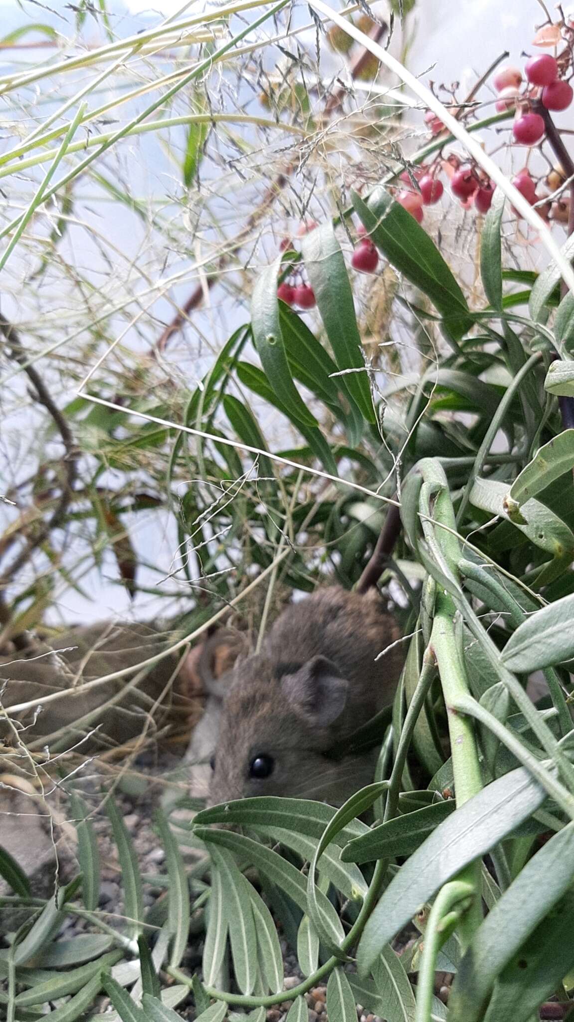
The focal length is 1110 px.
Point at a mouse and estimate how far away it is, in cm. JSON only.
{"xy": [306, 699], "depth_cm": 29.9}
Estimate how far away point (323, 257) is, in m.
0.226
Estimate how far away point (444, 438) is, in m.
0.262
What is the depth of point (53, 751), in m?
0.286
